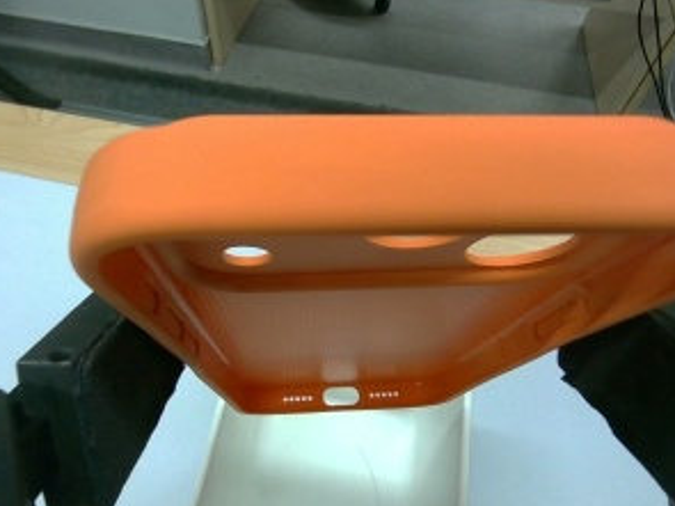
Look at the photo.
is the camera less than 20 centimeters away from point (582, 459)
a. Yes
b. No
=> b. No
